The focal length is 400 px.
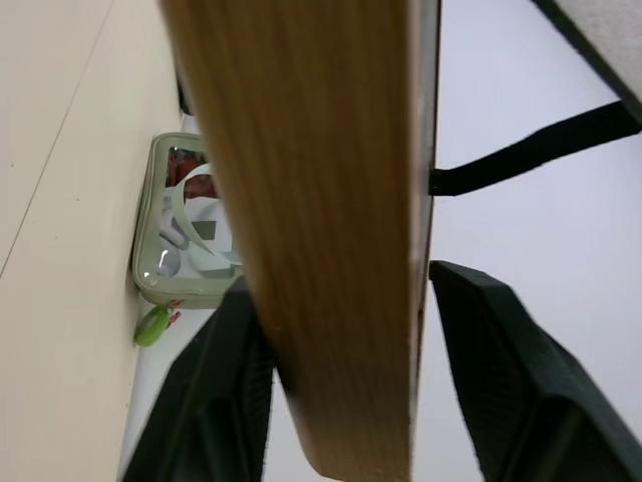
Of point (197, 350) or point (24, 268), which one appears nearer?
point (197, 350)

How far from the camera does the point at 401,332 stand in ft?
0.216

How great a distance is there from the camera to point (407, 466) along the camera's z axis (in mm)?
92

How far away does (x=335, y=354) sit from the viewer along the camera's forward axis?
0.234 feet

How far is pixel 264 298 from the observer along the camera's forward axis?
6.7 cm

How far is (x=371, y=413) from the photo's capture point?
0.080m

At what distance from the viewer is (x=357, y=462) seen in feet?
0.303

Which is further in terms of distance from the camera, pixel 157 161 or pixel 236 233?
pixel 157 161

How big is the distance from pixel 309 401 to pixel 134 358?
0.489 metres

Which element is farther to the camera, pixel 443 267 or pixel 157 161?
pixel 157 161

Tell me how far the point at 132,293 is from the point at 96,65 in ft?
0.842

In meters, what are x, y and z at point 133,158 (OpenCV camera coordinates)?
(-0.212, -0.094, 0.451)

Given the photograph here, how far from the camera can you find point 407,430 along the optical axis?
0.273ft

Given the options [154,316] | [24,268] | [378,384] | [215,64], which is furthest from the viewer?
[154,316]

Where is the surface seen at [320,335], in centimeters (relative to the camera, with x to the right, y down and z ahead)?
(0.1, 1.7, 6.9)

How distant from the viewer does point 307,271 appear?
0.062 metres

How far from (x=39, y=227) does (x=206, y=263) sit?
0.798 ft

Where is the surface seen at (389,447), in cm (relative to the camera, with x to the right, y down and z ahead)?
(1.6, 4.6, 8.7)

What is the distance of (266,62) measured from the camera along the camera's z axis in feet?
0.166

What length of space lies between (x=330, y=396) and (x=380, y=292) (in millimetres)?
30

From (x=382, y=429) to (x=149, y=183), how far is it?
46.5 cm

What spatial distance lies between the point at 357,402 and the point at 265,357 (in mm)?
21

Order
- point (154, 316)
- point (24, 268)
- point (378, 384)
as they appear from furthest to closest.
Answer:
point (154, 316)
point (24, 268)
point (378, 384)
